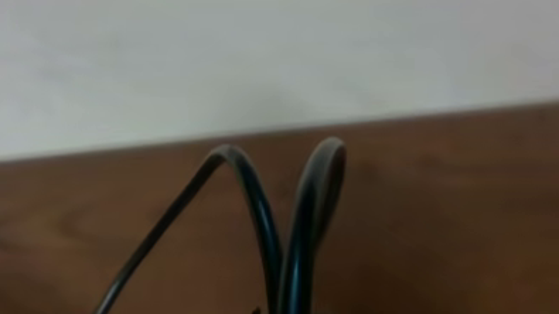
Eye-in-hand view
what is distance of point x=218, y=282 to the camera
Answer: 16.9 in
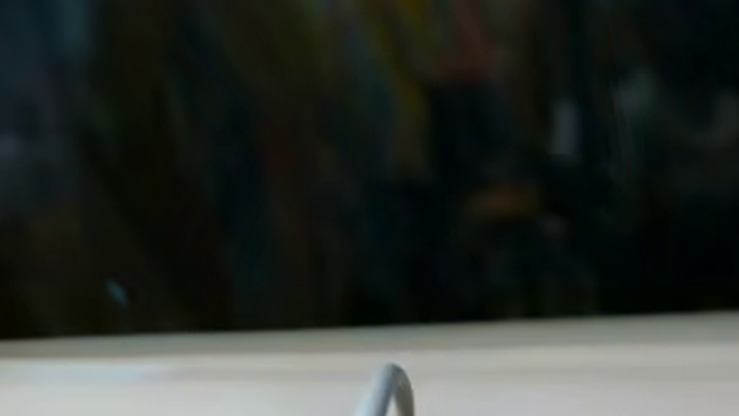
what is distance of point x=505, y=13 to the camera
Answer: 26.8 in
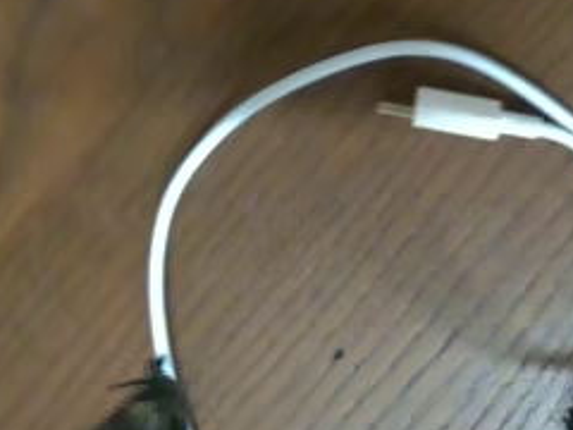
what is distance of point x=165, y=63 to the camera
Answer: 6.5 in
